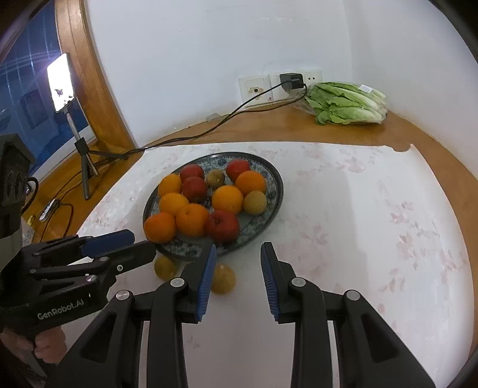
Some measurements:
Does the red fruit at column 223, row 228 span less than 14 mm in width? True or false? false
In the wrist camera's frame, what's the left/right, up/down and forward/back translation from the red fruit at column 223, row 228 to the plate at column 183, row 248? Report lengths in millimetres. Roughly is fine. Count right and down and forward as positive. (-43, 25, 21)
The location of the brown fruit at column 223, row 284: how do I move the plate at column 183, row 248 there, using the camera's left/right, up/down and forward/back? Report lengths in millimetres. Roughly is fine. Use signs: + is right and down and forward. (45, 17, -44)
